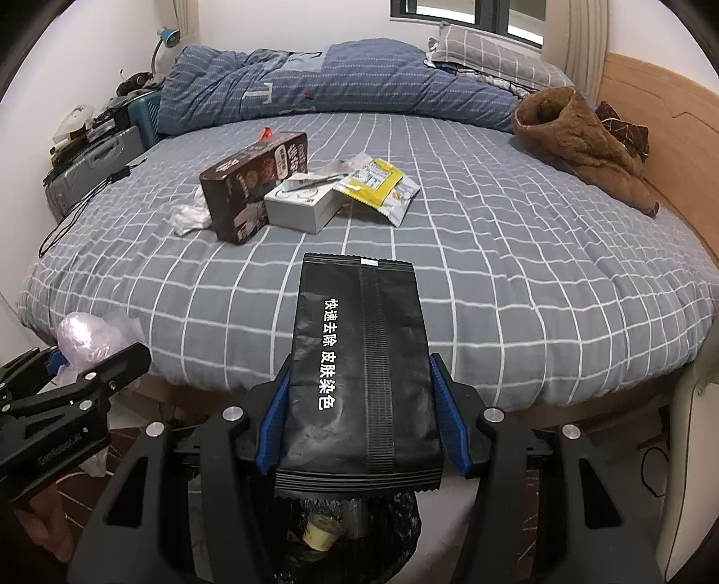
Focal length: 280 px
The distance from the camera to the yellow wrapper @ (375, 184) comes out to 317 mm.
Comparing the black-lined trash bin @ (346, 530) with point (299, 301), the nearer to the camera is point (299, 301).
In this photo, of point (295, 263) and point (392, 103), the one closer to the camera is point (295, 263).
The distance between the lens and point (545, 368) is 211 mm.
